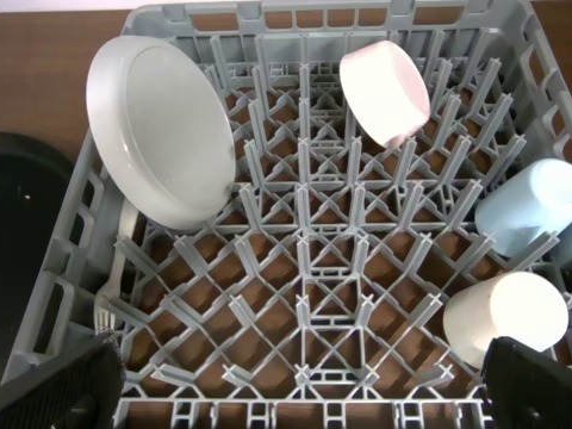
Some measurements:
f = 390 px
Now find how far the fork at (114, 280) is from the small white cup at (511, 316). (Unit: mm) Approximately 359 mm.
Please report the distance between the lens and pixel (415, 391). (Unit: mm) Approximately 335 mm.
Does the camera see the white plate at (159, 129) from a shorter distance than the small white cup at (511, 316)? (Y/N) N.
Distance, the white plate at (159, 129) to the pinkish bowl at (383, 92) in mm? Approximately 221 mm.
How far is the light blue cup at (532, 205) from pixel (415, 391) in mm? Approximately 193 mm.
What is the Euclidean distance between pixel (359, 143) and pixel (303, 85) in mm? Approximately 154 mm.
